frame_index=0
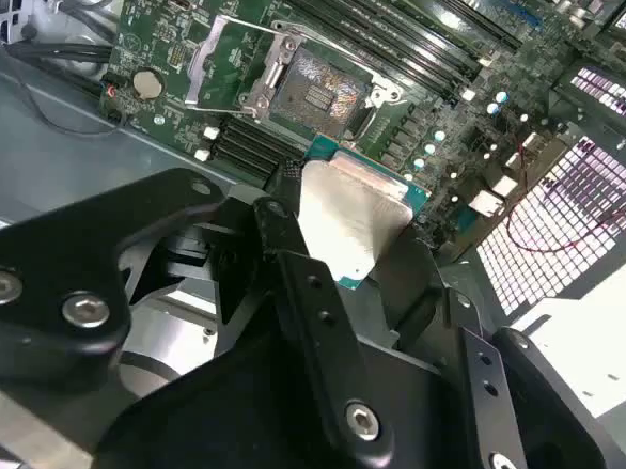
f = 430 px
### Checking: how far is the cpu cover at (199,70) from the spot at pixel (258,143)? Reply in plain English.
The real-world distance between the cpu cover at (199,70) and the spot at pixel (258,143) is approximately 3.5 inches.

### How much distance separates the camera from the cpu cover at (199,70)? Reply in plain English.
The distance from the camera to the cpu cover at (199,70) comes out to 9.9 inches.

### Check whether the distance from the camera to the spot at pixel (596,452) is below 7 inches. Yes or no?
yes

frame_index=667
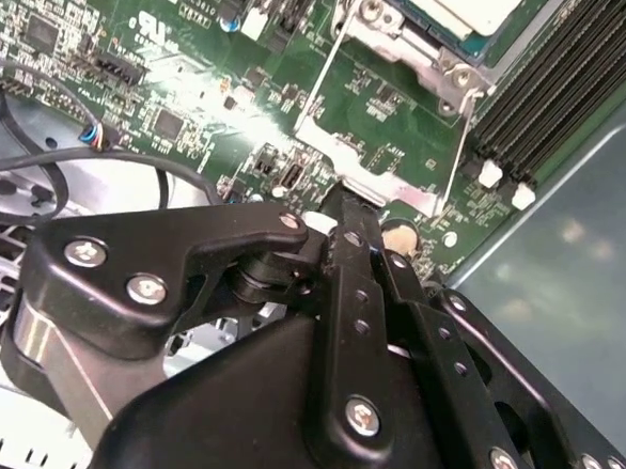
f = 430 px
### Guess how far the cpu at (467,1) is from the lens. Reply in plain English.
The estimated depth of the cpu at (467,1) from the camera is 6.1 inches.

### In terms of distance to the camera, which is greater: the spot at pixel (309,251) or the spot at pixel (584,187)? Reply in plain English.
From the camera's viewpoint, the farther of the spot at pixel (309,251) and the spot at pixel (584,187) is the spot at pixel (584,187).

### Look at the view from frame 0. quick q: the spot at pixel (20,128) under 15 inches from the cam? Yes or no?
yes

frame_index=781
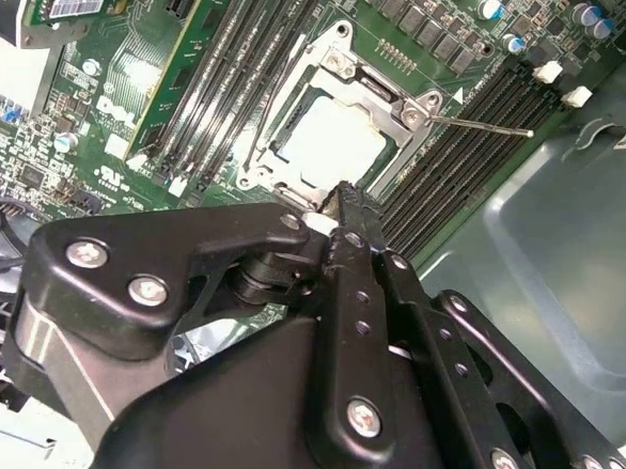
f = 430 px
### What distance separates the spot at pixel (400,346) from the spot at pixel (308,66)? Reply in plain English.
The Euclidean distance from the spot at pixel (400,346) to the spot at pixel (308,66) measures 6.0 inches.

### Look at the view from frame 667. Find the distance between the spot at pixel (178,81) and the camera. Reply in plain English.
Seen from the camera, the spot at pixel (178,81) lies at a depth of 7.1 inches.

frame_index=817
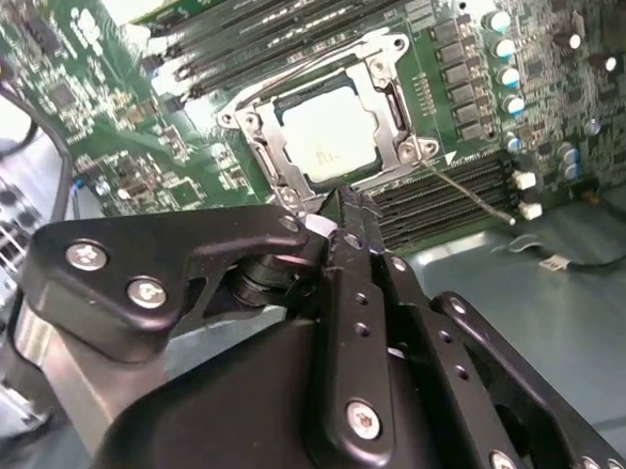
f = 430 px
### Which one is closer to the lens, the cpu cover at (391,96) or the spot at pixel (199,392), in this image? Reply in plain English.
From the camera's viewpoint, the closer of the cpu cover at (391,96) and the spot at pixel (199,392) is the spot at pixel (199,392).

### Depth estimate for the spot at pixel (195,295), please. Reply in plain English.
Seen from the camera, the spot at pixel (195,295) lies at a depth of 3.7 inches.

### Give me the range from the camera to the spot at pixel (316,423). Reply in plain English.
In camera coordinates, the spot at pixel (316,423) has a depth of 2.4 inches.

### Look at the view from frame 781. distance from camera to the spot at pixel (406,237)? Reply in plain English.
The scene depth at the spot at pixel (406,237) is 9.9 inches.

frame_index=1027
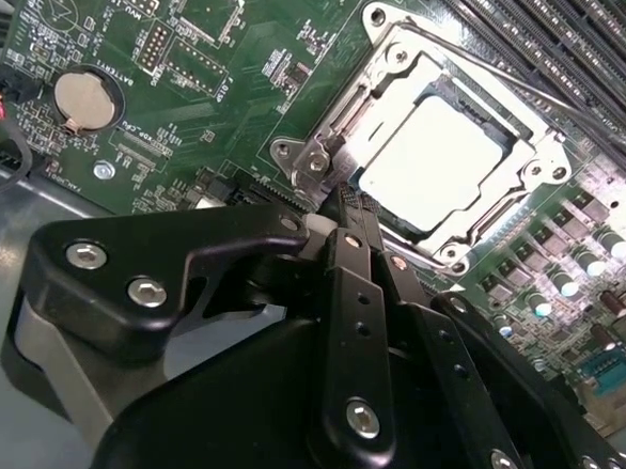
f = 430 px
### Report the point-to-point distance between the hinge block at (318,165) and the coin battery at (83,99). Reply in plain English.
Going straight from the hinge block at (318,165) to the coin battery at (83,99) covers 3.3 inches.

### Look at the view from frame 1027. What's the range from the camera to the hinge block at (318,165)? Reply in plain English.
In camera coordinates, the hinge block at (318,165) has a depth of 6.2 inches.

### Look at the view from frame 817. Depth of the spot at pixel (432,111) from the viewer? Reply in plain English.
The spot at pixel (432,111) has a depth from the camera of 8.5 inches.

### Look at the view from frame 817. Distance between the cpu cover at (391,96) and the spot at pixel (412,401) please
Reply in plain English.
distance from the cpu cover at (391,96) to the spot at pixel (412,401) is roughly 6.5 inches

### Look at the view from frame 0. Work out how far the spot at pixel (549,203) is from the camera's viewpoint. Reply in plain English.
The distance from the camera to the spot at pixel (549,203) comes out to 11.2 inches.

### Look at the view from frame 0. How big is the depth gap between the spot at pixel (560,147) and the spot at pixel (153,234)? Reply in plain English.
Relative to the camera, the spot at pixel (560,147) is deeper than the spot at pixel (153,234) by 8.3 inches.

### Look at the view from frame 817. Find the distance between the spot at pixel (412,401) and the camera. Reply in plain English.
The distance between the lens and the spot at pixel (412,401) is 3.1 inches.

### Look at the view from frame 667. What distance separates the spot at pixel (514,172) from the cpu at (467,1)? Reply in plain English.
The segment joining the spot at pixel (514,172) and the cpu at (467,1) has a length of 2.9 inches.

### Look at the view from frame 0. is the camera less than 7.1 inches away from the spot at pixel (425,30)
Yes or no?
no

